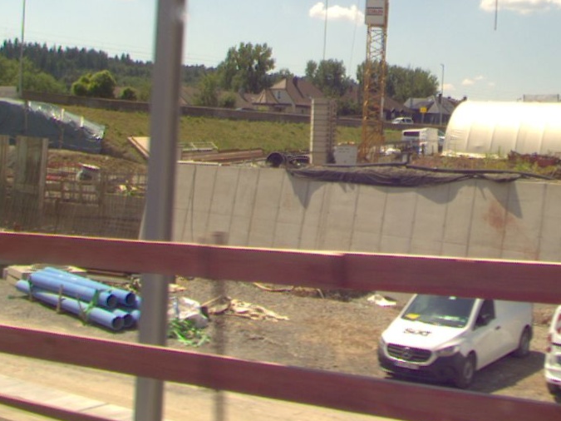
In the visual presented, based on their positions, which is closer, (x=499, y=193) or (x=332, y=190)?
(x=499, y=193)

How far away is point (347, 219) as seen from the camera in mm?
32280

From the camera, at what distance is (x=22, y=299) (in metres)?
23.6

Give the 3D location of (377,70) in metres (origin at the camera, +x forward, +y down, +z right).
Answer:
(49.41, -8.28, 6.03)

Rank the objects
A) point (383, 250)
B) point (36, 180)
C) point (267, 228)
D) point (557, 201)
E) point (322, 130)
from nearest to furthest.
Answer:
point (557, 201) < point (383, 250) < point (267, 228) < point (36, 180) < point (322, 130)

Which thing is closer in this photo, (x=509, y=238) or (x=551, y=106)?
(x=509, y=238)

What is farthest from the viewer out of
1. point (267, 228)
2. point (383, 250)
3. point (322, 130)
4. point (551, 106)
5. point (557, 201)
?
point (551, 106)

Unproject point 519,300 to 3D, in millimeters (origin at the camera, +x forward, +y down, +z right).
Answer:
(18081, 1960, 5397)

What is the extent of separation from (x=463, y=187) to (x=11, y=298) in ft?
51.1

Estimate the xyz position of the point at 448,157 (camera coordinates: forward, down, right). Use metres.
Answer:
(62.45, -3.94, 13.14)

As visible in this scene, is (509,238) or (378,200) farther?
(378,200)

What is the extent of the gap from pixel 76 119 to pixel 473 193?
48017mm

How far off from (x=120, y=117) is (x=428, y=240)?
162 feet

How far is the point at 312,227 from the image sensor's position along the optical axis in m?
33.2

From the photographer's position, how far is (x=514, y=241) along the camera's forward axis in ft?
92.0

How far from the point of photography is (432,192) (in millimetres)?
30247

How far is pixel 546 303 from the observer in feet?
88.8

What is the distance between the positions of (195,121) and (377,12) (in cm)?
3395

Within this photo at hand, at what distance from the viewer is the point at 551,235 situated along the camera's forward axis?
1075 inches

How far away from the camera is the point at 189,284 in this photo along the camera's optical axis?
2795 centimetres

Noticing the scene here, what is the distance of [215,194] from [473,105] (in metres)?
34.6

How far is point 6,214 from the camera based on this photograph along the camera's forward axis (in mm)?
50470

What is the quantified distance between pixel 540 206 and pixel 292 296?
360 inches
